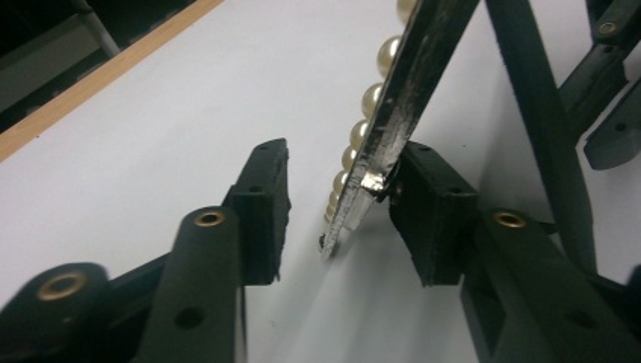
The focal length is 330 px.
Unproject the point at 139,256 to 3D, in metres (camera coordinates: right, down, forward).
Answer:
(-0.100, 0.041, 0.180)

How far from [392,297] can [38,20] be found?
73.02 inches

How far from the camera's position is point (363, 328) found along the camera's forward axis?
0.447 feet

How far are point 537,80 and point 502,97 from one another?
6.02 inches

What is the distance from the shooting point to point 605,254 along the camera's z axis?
0.139 m

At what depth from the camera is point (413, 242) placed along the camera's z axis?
0.311 feet

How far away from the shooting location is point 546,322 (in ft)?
0.171

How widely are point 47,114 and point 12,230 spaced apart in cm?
18.5

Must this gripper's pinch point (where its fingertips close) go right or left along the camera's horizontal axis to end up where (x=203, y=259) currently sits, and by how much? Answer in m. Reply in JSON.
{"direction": "left", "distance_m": 0.028}

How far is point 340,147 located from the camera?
209 millimetres

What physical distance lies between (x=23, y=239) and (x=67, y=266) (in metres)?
0.196

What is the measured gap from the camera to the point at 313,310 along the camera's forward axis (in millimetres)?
145

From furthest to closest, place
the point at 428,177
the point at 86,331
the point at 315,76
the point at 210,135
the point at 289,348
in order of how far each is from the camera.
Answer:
the point at 315,76 → the point at 210,135 → the point at 289,348 → the point at 428,177 → the point at 86,331

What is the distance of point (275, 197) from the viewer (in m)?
0.089

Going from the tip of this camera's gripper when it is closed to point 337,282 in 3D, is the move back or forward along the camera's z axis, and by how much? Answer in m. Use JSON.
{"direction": "forward", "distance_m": 0.044}

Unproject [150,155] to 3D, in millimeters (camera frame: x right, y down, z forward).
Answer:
(-124, -19, 238)

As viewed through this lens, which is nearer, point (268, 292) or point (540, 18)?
point (268, 292)

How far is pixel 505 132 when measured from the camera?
194mm

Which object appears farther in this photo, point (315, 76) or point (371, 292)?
point (315, 76)

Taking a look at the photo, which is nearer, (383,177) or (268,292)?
(383,177)

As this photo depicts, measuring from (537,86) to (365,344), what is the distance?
10.9cm

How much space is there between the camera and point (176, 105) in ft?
0.906

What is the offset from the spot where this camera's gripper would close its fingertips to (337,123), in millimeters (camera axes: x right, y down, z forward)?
(7, -35, 118)

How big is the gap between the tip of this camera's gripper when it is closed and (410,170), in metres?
0.025

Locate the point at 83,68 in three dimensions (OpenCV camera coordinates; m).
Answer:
(-1.038, -0.495, 1.426)

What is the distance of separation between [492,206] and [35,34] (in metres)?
1.805

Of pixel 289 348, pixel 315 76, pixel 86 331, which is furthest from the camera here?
pixel 315 76
